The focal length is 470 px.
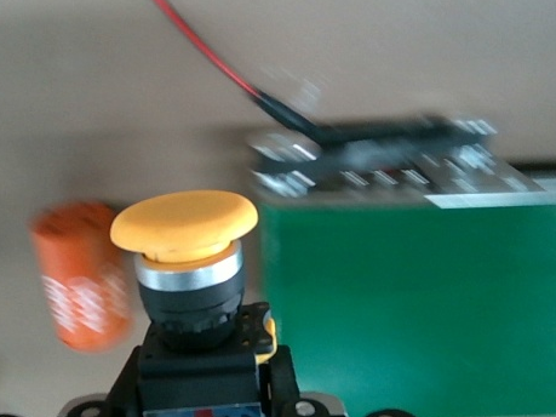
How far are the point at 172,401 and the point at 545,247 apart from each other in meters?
0.20

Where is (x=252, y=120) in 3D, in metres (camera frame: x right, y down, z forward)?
(-0.015, -0.050, 0.267)

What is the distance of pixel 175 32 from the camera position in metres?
0.24

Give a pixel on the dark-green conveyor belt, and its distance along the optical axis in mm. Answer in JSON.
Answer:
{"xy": [443, 312], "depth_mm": 254}

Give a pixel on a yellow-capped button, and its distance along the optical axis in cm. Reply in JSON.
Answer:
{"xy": [184, 228], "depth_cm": 11.7}

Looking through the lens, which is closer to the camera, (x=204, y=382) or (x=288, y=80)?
(x=204, y=382)

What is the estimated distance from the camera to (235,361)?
0.12 m

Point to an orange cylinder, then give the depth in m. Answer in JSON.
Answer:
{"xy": [81, 276], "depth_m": 0.255}

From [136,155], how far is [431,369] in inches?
8.16

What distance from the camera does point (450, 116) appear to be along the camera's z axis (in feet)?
0.91

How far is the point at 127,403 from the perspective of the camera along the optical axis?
12.4cm

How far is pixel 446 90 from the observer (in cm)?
27.0

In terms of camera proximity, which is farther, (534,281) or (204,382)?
(534,281)

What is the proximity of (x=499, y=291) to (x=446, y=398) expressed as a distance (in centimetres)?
7.6

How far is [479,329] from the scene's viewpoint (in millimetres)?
261

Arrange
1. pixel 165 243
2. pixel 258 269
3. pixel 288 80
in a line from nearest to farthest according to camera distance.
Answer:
pixel 165 243
pixel 288 80
pixel 258 269

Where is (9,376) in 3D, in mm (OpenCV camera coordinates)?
(-200, 125, 336)

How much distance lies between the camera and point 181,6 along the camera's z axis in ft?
0.77

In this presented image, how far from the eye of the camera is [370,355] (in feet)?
0.86

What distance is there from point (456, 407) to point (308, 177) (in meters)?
0.17
